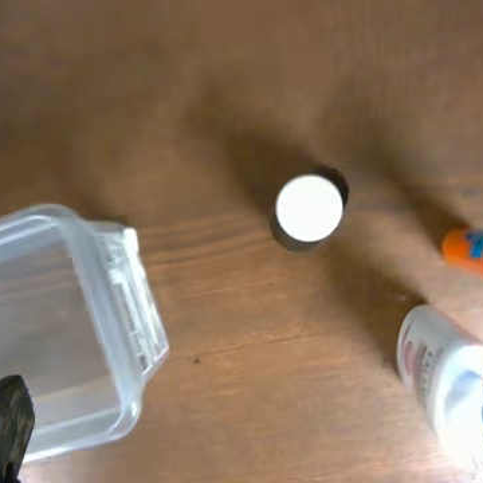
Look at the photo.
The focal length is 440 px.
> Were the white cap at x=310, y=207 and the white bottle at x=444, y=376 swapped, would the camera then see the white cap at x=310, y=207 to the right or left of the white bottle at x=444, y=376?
right
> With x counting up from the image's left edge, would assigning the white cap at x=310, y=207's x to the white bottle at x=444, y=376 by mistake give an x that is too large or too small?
too small
